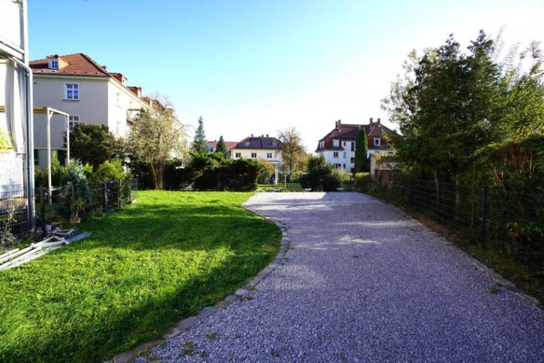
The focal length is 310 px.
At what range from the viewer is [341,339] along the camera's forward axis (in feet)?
9.27

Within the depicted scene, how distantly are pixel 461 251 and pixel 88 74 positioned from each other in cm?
2689

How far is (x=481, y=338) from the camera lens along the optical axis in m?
2.85

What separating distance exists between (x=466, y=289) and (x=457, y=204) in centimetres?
375

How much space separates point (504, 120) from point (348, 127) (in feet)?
185

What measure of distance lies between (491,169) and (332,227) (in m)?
3.72

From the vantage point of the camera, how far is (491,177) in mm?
5738

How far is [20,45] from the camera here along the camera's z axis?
6812mm

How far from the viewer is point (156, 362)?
246 centimetres

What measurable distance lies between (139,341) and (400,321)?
8.24 feet

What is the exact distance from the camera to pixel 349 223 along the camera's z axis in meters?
8.62

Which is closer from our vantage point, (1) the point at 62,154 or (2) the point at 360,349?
(2) the point at 360,349

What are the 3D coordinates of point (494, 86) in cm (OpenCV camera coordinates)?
(539, -230, 752)

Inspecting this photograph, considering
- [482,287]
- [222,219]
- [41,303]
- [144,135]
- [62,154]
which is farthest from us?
[144,135]

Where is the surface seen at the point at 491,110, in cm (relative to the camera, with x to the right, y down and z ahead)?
(520, -168, 733)

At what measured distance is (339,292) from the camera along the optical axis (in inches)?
153

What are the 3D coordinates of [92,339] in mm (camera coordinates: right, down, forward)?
(-1582, 1390, 2725)

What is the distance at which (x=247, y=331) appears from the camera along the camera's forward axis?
2.95 m

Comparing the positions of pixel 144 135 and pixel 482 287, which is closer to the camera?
pixel 482 287

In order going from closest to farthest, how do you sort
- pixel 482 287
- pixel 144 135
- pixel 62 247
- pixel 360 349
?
pixel 360 349
pixel 482 287
pixel 62 247
pixel 144 135

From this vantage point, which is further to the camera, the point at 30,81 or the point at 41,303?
the point at 30,81

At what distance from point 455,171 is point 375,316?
7.02 meters

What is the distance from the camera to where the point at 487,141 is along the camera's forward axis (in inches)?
293
